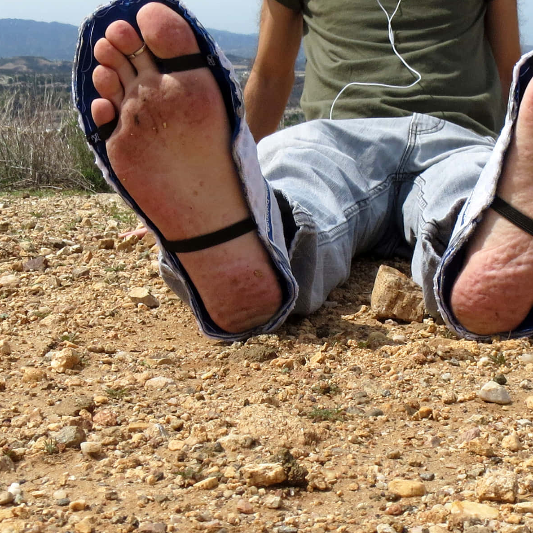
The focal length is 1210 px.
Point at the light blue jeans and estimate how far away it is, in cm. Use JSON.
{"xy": [368, 197], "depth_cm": 122.3}
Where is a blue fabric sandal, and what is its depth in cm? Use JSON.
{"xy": [240, 156], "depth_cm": 102.5}
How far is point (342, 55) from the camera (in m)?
1.397
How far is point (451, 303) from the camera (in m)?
1.045
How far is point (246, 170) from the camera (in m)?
1.030
